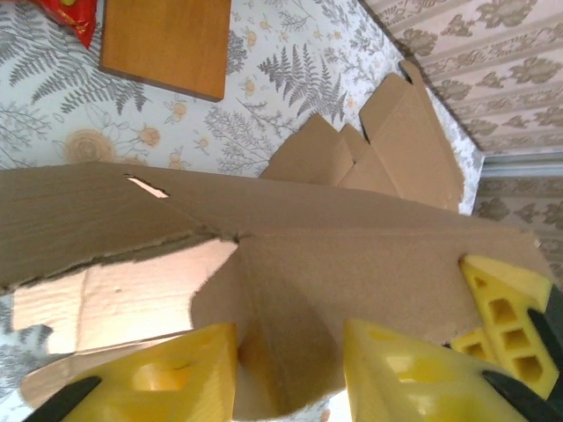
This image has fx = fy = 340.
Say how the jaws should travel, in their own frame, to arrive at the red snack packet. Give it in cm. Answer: left by 16.8, up by 9.5, forward by 24.5
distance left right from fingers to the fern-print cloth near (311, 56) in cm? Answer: right by 3.4
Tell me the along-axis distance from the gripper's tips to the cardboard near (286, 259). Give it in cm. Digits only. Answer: 1.9
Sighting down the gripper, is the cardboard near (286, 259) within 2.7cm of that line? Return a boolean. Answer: true
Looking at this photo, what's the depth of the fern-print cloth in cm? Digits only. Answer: 46.8
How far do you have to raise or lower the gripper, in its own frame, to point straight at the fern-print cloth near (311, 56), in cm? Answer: up by 5.9
